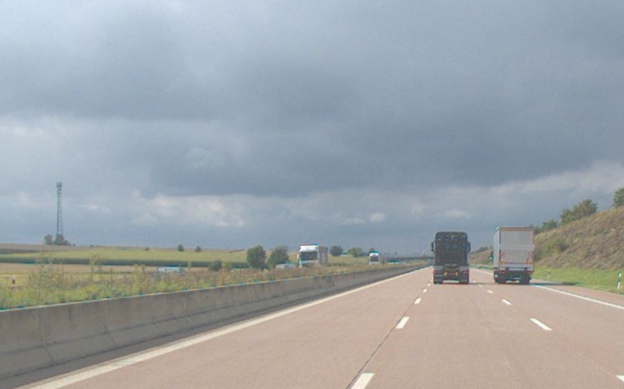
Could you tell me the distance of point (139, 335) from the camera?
23.9 m

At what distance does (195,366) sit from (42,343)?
2180mm

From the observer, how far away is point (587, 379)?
16370mm

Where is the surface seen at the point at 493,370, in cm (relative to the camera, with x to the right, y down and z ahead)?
(256, 238, 1788)

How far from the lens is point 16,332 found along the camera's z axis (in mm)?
17725

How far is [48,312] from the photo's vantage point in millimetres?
19188

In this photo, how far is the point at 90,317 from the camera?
21264 millimetres

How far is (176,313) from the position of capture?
27.9 meters

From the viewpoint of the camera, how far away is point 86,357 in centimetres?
2028

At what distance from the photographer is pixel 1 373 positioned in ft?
54.9

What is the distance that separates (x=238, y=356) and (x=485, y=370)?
441 centimetres

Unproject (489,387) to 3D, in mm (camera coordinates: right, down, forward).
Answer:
(2183, 2267, 15613)

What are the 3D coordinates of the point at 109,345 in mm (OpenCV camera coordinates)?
(-3330, 2411, 21718)

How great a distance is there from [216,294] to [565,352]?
43.7ft

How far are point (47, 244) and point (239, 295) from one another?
55.1 feet

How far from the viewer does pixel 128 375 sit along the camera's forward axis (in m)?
17.2
